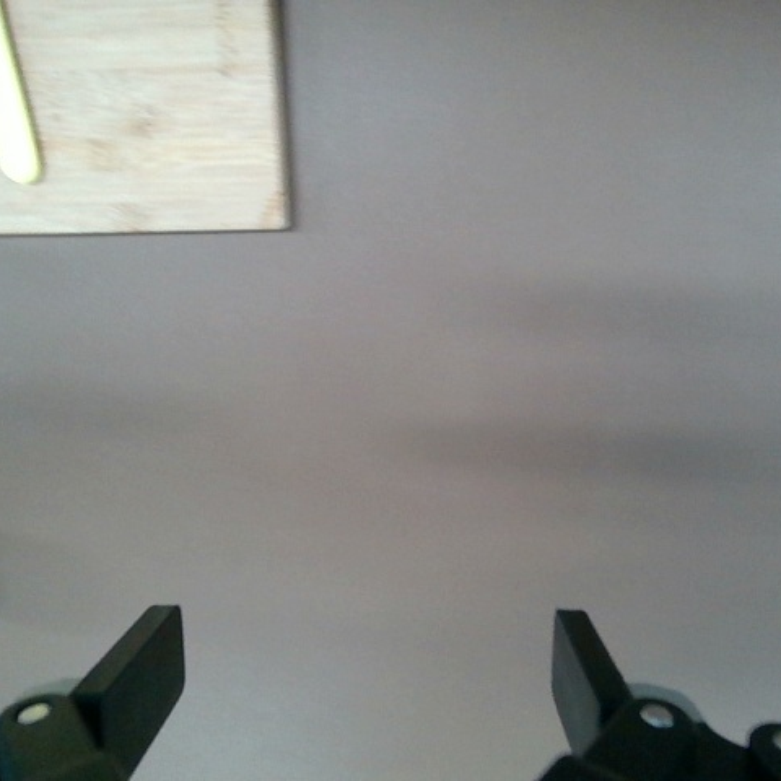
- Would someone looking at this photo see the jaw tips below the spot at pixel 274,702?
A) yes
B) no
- B)
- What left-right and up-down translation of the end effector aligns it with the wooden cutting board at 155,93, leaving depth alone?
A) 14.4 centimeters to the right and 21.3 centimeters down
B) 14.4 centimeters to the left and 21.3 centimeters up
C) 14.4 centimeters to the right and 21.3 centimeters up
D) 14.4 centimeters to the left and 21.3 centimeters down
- B)
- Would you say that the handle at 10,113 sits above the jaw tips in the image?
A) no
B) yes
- B)
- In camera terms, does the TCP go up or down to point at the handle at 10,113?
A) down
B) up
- B)
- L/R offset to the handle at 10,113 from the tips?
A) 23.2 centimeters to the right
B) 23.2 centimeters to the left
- B)
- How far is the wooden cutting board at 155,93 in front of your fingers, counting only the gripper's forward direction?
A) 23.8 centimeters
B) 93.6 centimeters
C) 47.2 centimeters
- A)
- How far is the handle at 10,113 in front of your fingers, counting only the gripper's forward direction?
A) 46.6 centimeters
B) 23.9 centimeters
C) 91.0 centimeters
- B)
